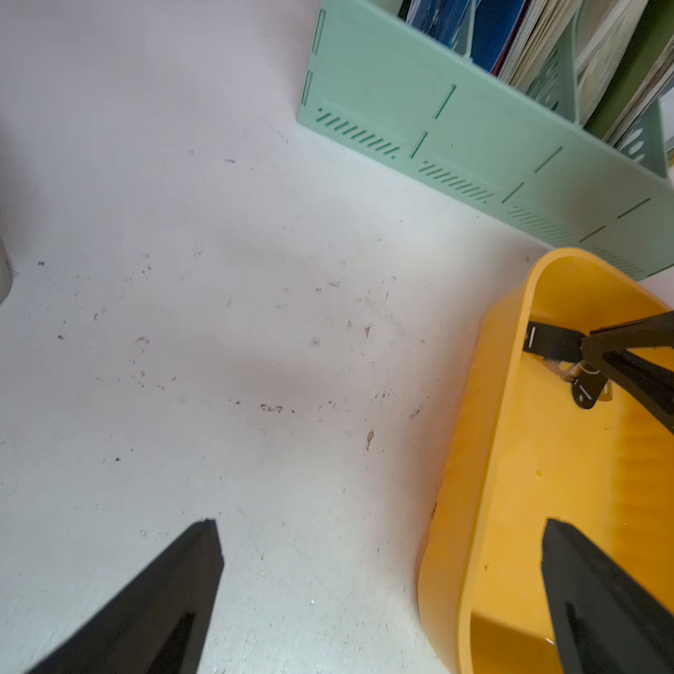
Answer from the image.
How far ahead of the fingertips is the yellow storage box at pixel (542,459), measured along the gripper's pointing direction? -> That'd be 13.4cm.
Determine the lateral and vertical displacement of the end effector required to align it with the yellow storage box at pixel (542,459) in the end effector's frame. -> Go 11.5cm right and 10.5cm down.
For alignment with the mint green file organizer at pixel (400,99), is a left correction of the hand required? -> no
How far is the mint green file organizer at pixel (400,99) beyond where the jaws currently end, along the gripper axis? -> Approximately 20.6cm.
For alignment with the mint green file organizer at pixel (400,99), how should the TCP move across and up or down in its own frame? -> You'd move 1.4cm right and 10.2cm up.
